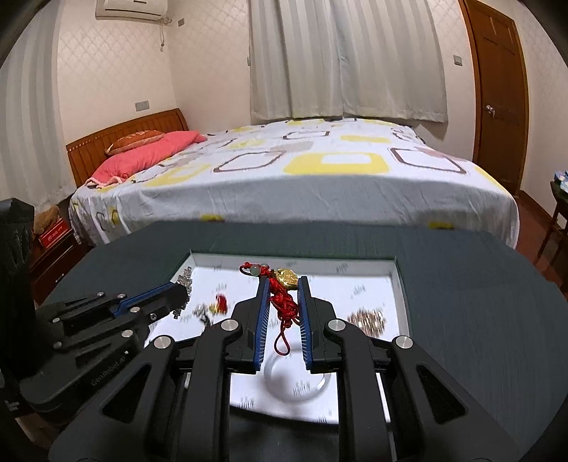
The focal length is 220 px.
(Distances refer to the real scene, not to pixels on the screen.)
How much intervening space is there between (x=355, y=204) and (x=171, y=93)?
2.33 metres

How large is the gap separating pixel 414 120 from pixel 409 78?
0.36m

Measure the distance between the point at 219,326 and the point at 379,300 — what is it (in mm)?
238

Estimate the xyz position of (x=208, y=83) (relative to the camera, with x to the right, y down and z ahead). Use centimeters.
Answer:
(-73.0, -141.0, 168.3)

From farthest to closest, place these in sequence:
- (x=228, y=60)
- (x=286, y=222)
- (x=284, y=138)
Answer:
(x=228, y=60), (x=284, y=138), (x=286, y=222)

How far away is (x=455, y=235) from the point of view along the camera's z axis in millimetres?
358

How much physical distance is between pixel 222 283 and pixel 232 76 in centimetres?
199.9

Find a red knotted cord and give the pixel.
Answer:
(282, 302)

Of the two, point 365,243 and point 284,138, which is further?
point 284,138

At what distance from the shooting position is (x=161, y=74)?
5.091 ft

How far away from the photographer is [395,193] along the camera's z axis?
16.36 inches

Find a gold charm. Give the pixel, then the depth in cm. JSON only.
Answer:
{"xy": [287, 277], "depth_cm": 12.7}

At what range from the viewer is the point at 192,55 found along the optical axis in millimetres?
1527

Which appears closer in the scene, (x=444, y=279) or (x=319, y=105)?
(x=444, y=279)

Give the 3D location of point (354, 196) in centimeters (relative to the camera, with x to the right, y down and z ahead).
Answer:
(14.9, -7.0, 44.6)

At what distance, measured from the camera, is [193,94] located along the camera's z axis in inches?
69.76

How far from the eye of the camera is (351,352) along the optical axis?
6.0cm

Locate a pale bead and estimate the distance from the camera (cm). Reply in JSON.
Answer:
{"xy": [254, 270], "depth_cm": 12.9}

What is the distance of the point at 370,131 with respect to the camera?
3.253ft

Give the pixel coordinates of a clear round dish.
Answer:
(298, 380)

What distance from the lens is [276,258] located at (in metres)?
0.31
